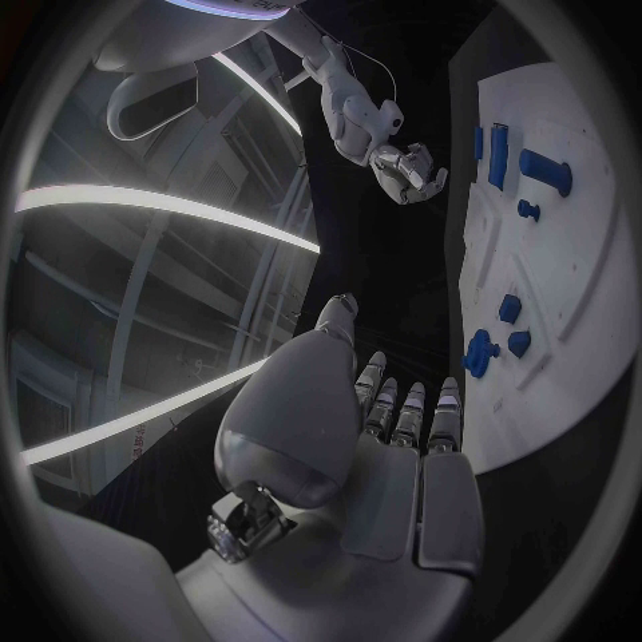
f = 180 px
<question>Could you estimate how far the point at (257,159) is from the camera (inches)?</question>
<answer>Looks like 93.2 in.</answer>
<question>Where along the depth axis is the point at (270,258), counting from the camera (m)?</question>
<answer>I'd say 2.447 m.</answer>
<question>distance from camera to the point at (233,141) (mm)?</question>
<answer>Close to 2012 mm.</answer>
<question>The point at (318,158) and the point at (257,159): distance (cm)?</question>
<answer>About 173.0 cm.</answer>
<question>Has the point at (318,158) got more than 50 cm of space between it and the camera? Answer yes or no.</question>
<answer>Yes.</answer>
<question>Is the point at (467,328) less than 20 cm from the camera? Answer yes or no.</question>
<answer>No.</answer>
